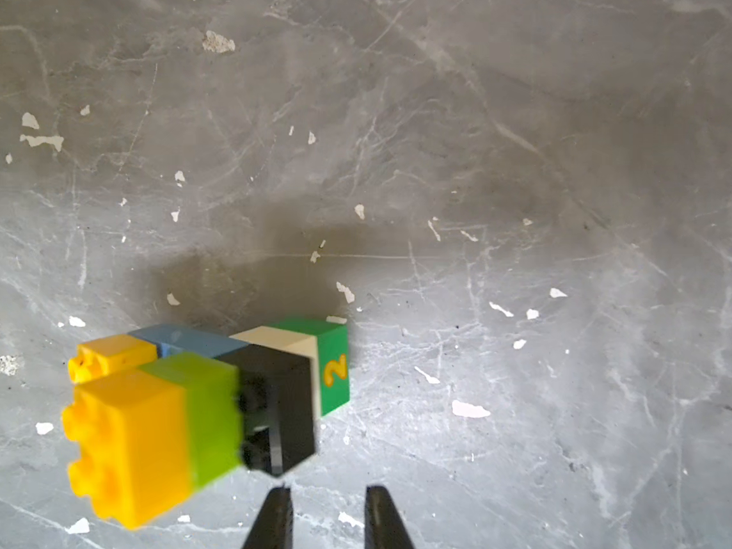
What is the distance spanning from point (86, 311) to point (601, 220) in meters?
0.25

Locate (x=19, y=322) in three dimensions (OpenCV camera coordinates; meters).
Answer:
(-0.184, 0.024, 0.209)

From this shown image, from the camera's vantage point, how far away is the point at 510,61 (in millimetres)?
186

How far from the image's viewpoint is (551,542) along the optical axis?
212 millimetres

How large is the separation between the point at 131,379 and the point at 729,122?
24.0 cm

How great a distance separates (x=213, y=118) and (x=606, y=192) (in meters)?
0.17

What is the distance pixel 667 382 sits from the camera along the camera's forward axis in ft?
0.66

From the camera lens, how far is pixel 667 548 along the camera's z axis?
210 mm

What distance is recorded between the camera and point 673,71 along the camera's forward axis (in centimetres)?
18.5

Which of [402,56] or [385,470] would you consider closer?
[402,56]

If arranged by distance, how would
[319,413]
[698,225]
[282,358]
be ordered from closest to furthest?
[282,358]
[319,413]
[698,225]

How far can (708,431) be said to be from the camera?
0.664ft

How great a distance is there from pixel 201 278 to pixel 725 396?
23.6cm

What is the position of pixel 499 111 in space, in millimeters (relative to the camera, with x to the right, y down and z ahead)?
(56, -65, 188)

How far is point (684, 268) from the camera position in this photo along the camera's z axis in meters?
0.19

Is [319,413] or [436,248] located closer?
[319,413]

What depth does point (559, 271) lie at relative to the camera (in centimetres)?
19.6

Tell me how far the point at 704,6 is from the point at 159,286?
257mm

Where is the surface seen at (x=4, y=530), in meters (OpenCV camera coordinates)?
(-0.205, 0.135, 0.225)

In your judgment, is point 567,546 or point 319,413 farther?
point 567,546

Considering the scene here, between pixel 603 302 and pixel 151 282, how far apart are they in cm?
20.8

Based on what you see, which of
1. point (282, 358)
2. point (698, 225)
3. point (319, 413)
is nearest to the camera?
point (282, 358)

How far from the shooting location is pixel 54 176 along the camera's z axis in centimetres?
19.9
